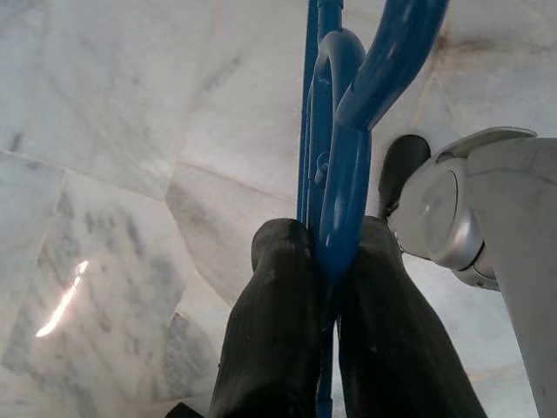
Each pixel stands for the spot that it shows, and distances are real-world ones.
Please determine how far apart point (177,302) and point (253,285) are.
The 3D distance between point (177,302) and point (253,285) comes to 67.8 cm.
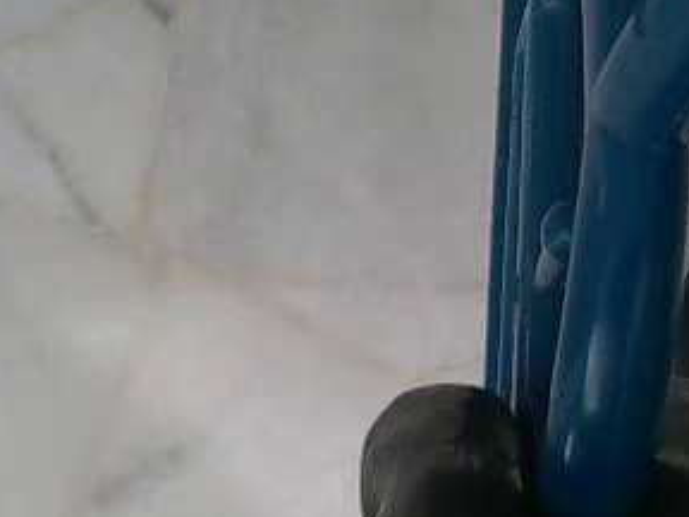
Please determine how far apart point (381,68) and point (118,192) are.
The 3D distance between point (381,68) and point (118,192) comes to 22.3 cm.
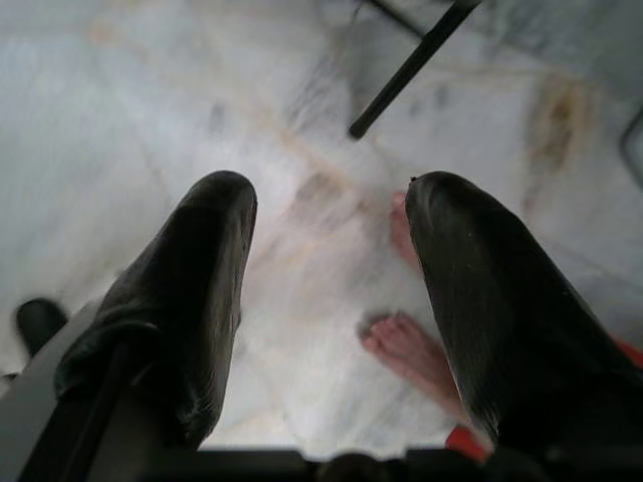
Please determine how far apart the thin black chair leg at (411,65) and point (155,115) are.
The 3D distance between the thin black chair leg at (411,65) and point (155,115) comes to 38.4 cm.
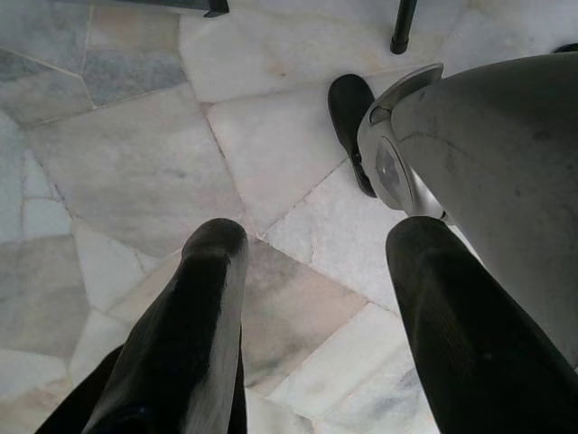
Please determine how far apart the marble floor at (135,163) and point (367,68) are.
The 3D distance between the marble floor at (135,163) and point (367,68) comes to 41.8 cm.
